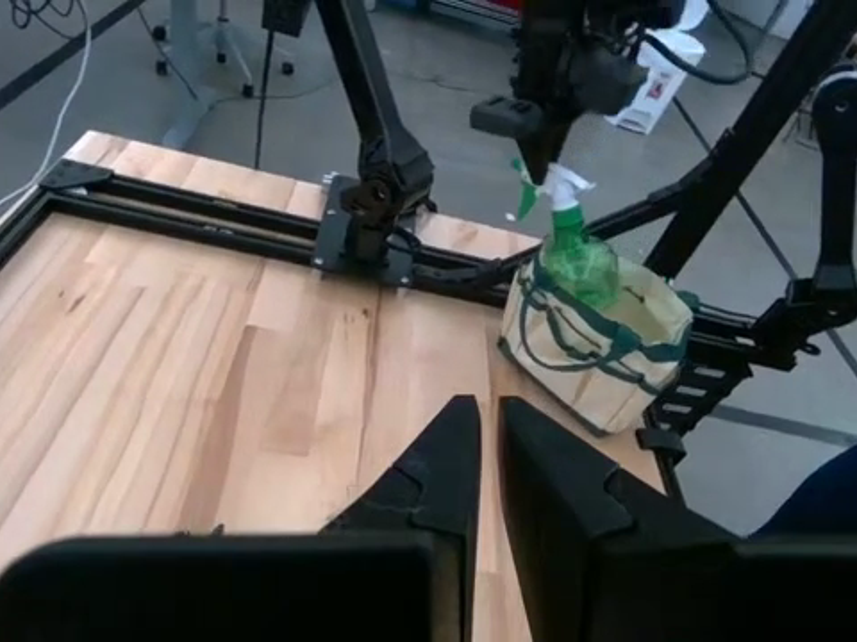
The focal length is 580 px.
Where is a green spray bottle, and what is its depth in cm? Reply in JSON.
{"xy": [577, 257], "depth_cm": 60.3}
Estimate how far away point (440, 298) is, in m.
0.746
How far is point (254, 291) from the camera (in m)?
0.661
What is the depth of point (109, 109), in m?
2.327
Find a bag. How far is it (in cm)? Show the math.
Location: (597, 355)
Edges: (512, 289), (673, 381)
Span in pixels = sqrt((673 - 512)**2 + (381 - 289)**2) = 185 px
Actual span ~ 19.1 cm
Depth = focal length * actual span / span in pixels = 580 * 19.1 / 185 = 59.9 cm
